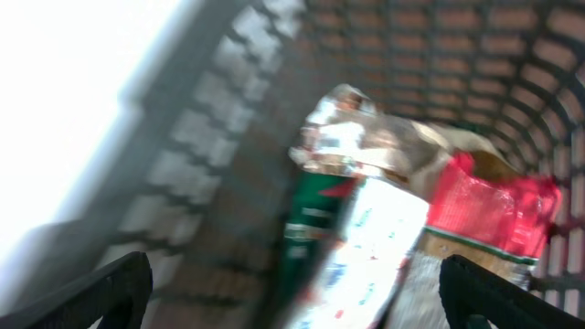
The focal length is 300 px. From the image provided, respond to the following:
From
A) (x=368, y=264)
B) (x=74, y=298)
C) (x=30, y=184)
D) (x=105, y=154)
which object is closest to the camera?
(x=74, y=298)

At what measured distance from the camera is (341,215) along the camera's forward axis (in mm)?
243

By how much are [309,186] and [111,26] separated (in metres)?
0.214

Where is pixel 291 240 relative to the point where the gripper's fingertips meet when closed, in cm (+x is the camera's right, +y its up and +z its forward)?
(-0.3, -4.4, 20.8)

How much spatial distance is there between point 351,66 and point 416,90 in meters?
0.067

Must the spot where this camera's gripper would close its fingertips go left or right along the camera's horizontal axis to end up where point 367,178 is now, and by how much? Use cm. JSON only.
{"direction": "right", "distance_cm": 5.8}

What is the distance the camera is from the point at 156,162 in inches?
8.45

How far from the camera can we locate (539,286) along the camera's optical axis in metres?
0.222

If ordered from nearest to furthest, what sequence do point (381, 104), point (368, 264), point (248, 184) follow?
point (368, 264)
point (248, 184)
point (381, 104)

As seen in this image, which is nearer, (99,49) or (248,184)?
(99,49)

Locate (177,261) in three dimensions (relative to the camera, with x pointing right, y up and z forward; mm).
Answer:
(-97, -80, 244)

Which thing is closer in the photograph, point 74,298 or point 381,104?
point 74,298

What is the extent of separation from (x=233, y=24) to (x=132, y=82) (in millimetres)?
96

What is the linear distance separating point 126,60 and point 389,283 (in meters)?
0.243

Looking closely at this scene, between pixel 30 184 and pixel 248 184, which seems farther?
pixel 248 184

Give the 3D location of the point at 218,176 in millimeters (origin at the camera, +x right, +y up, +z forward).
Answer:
(-68, -10, 265)

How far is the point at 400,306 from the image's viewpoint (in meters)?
0.234

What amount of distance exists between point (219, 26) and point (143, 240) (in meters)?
0.175

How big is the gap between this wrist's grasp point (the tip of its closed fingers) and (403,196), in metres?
0.153

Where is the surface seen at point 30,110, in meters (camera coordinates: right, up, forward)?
(-0.146, 0.030, 0.162)

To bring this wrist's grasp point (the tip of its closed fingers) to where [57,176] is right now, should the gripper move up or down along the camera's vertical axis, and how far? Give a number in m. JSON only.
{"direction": "up", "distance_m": 0.027}

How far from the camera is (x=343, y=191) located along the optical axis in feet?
0.977

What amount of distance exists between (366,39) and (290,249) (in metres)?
0.212

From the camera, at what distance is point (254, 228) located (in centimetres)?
31.3

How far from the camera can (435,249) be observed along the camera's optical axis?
0.242 meters

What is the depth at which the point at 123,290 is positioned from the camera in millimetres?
83

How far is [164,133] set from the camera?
216 millimetres
